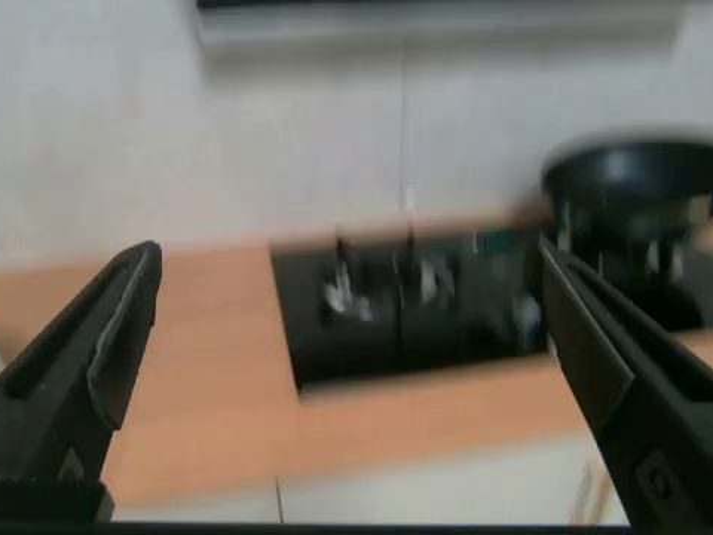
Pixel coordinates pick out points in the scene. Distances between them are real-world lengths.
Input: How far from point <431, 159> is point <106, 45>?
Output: 63.4 cm
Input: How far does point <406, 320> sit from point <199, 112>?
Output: 52.7 cm
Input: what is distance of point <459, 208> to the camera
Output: 108.5 cm
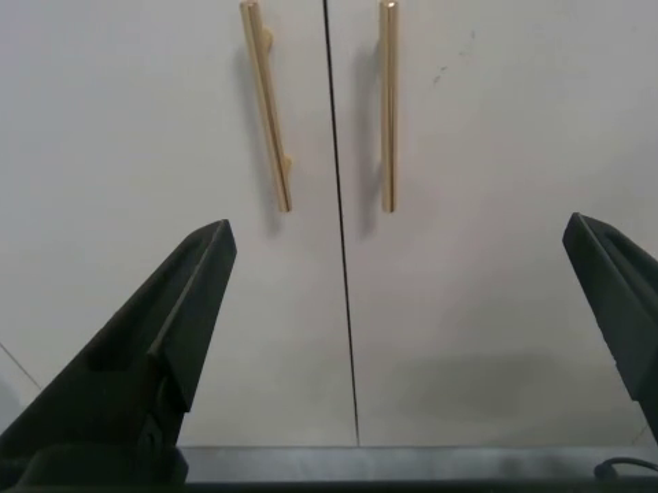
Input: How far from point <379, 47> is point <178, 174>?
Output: 17.8 cm
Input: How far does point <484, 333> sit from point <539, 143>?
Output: 22.8 cm
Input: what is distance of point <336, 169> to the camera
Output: 34.5 cm
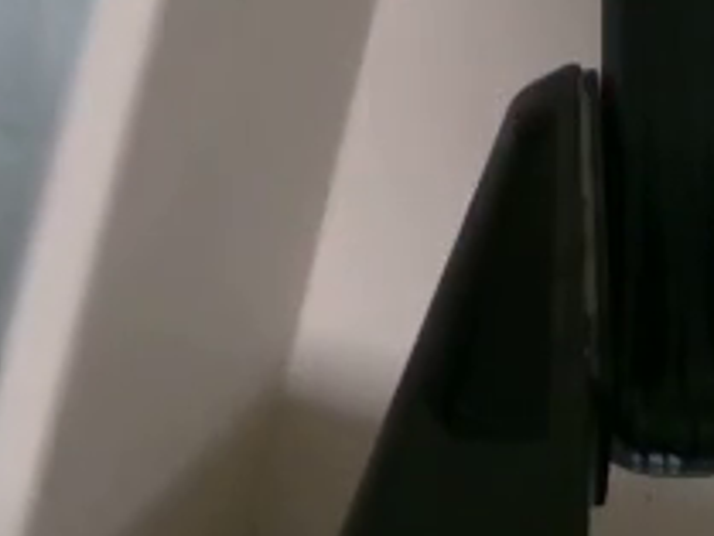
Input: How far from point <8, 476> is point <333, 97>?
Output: 16.5 cm
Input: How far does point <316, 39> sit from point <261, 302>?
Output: 9.2 cm
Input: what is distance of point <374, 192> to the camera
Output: 42.5 cm
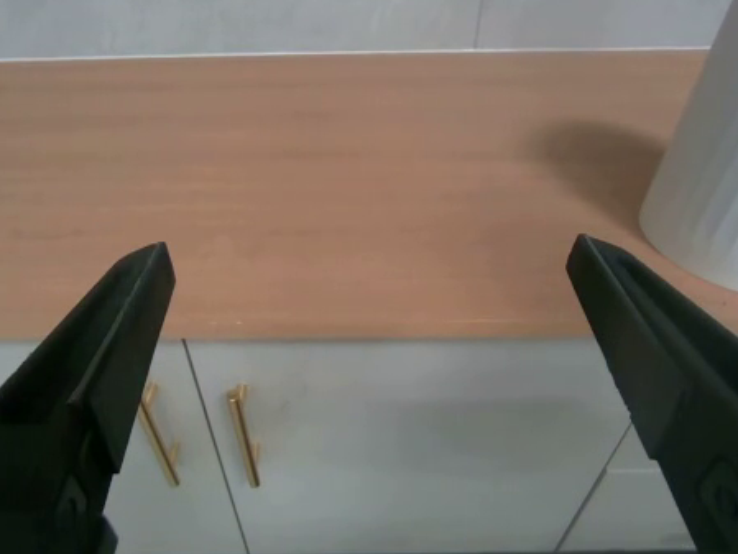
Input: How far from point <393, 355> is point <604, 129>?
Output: 41.2 cm
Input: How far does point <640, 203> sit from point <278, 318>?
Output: 35.8 cm
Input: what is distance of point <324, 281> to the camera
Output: 41.9 cm
